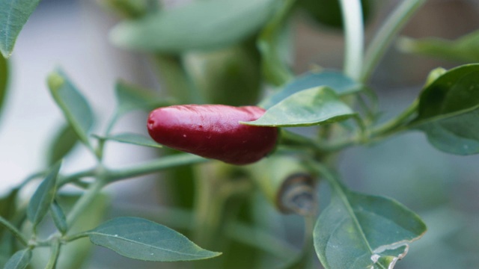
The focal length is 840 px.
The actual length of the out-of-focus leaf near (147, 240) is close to 30 mm.
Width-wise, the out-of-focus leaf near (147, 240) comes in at 9 mm.
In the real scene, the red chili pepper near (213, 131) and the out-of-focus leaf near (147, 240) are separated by 30 mm, point to point.
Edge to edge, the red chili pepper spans 12 mm.
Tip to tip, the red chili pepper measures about 30 mm.
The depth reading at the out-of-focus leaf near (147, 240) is 193 mm.
